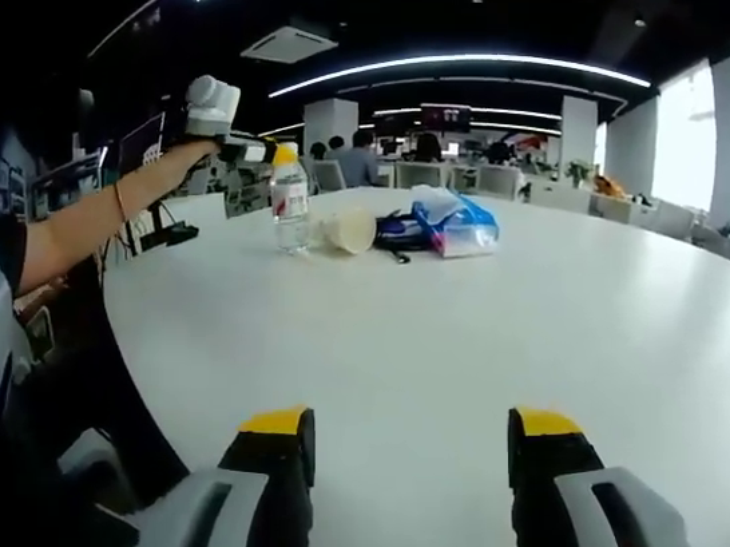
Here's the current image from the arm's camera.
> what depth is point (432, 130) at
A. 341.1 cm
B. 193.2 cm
A. 341.1 cm
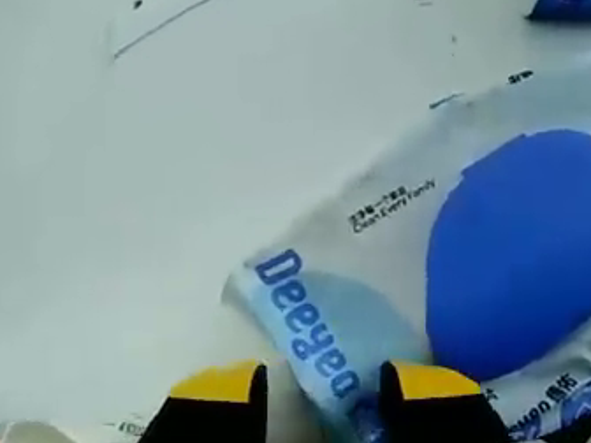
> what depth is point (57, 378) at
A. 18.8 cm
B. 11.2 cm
A. 18.8 cm
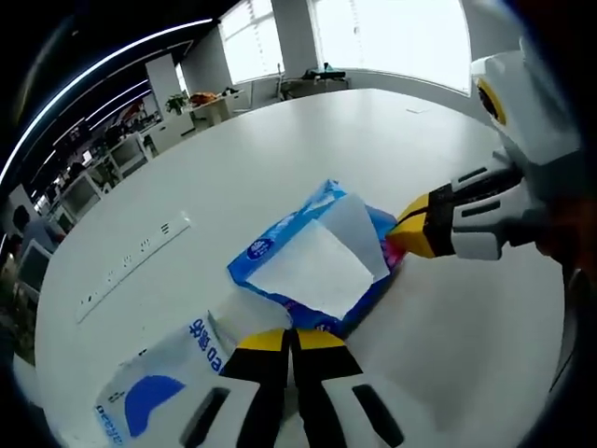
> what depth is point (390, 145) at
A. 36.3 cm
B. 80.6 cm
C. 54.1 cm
A. 36.3 cm
